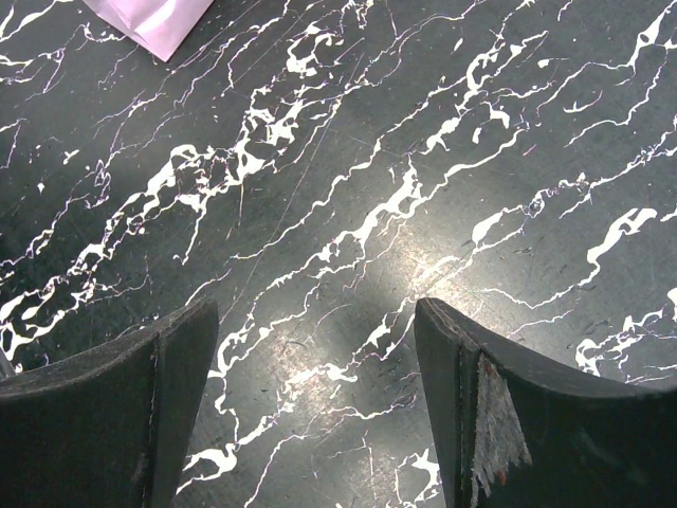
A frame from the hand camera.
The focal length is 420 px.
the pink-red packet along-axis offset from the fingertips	23.8 centimeters
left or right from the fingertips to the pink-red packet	left
